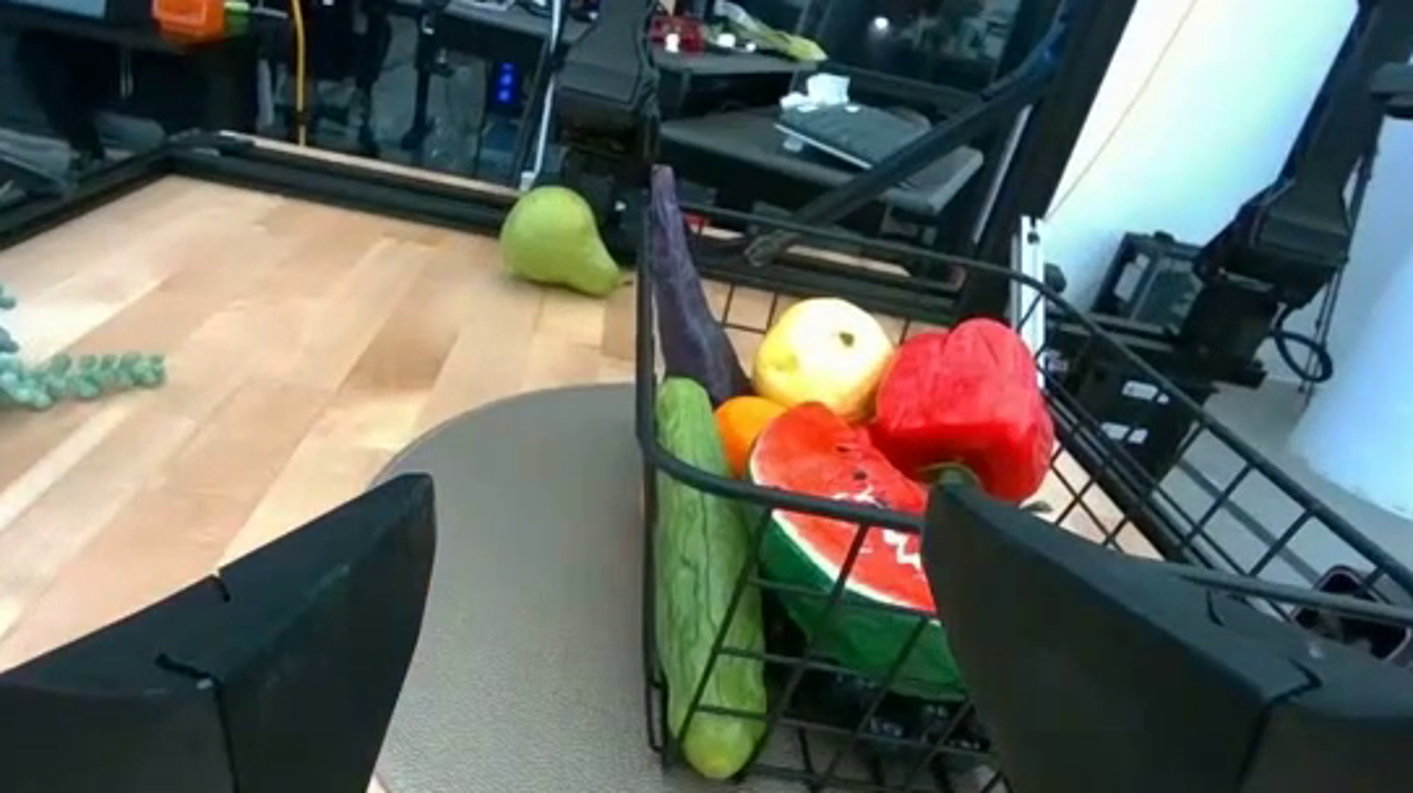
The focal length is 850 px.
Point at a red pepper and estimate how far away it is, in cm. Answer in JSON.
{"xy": [960, 418], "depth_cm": 37.1}
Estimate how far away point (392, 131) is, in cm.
312.6
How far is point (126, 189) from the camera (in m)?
0.694
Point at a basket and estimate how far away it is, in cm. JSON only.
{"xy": [892, 703], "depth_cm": 30.1}
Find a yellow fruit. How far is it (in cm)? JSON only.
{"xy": [822, 353], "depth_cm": 42.7}
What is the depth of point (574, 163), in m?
0.733
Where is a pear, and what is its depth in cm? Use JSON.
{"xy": [556, 251], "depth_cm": 64.5}
